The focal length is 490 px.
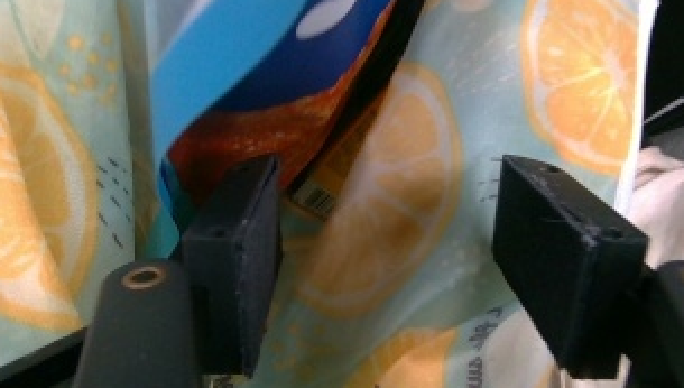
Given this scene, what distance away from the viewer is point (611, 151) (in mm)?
115

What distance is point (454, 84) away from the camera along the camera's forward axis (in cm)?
12.3

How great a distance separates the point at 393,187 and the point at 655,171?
0.29 meters

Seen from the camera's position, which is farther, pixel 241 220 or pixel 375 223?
pixel 375 223

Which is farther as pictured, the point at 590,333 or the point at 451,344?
the point at 451,344

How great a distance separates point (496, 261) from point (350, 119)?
6.6 centimetres

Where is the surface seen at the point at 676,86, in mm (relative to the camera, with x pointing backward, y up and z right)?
(-428, 96, 296)

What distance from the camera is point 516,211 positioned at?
0.09 metres

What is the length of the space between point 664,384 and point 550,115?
7.2cm

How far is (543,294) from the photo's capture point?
82 millimetres

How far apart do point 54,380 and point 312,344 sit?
66 millimetres

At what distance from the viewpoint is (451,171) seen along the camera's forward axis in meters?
0.12

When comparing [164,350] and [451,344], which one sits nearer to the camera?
[164,350]

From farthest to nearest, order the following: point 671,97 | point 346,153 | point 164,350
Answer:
1. point 671,97
2. point 346,153
3. point 164,350

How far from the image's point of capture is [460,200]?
0.11 meters

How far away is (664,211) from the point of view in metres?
0.27

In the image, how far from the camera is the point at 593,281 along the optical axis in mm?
71

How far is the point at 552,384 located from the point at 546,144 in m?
0.17

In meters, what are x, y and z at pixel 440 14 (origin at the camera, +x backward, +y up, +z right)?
(-0.126, 0.047, 0.026)

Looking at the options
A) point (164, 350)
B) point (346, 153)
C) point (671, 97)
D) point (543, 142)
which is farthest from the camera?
point (671, 97)

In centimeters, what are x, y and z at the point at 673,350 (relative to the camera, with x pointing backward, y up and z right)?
(-6.0, -1.9, 4.1)

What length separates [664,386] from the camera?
0.07 metres

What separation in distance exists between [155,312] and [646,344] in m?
0.07
